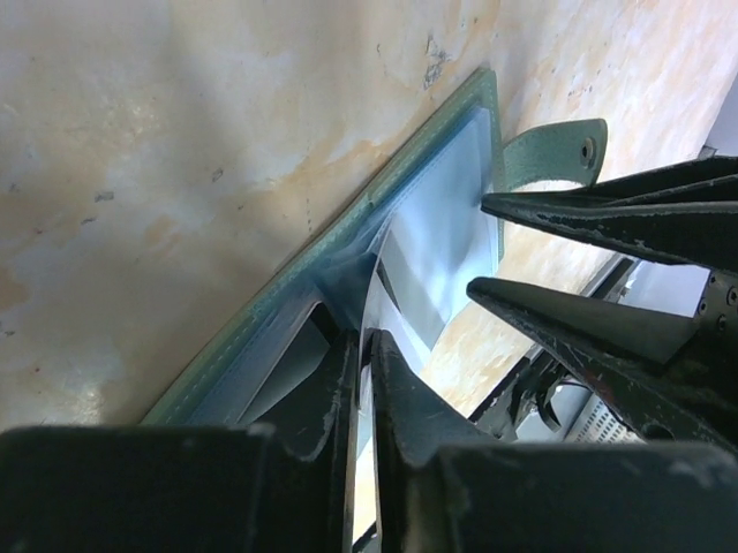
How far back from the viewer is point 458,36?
13.4 centimetres

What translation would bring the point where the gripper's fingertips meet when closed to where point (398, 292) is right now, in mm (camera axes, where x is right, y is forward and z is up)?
(11, 12, 14)

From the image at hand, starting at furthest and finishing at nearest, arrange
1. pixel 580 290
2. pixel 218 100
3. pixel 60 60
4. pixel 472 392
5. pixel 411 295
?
1. pixel 580 290
2. pixel 472 392
3. pixel 411 295
4. pixel 218 100
5. pixel 60 60

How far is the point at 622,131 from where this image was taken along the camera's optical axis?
28.6cm

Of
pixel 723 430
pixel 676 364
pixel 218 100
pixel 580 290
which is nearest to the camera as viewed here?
pixel 218 100

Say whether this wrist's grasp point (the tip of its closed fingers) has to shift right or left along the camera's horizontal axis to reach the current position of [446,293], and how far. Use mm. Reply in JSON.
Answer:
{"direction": "right", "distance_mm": 32}

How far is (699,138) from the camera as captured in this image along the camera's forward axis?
1.574ft

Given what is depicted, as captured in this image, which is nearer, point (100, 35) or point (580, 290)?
point (100, 35)

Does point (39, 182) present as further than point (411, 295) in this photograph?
No

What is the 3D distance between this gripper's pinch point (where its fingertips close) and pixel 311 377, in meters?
0.047

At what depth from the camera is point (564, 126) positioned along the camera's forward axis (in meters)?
0.174

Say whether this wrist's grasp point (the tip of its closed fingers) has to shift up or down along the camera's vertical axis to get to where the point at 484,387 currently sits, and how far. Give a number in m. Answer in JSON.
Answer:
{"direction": "down", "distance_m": 0.057}

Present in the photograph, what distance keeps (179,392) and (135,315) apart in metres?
0.026

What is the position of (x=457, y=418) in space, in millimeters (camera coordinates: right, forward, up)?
(15, 82, -24)

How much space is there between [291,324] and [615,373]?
0.091m

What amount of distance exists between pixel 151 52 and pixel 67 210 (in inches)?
1.15

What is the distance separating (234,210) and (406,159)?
55 mm

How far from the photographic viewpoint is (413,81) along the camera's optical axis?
13.0 centimetres

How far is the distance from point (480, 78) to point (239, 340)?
102 millimetres

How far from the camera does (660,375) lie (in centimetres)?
13.3

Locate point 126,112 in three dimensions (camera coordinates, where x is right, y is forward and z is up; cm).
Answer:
(-4.0, 8.1, 2.7)

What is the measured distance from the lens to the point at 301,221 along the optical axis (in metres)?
0.125

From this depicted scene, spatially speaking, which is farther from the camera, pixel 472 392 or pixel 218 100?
pixel 472 392

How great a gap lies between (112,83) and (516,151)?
0.145 meters

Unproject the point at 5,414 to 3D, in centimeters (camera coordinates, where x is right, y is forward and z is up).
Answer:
(-6.8, 9.1, -2.6)

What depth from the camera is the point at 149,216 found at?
93 mm

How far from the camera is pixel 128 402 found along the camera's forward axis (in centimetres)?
11.2
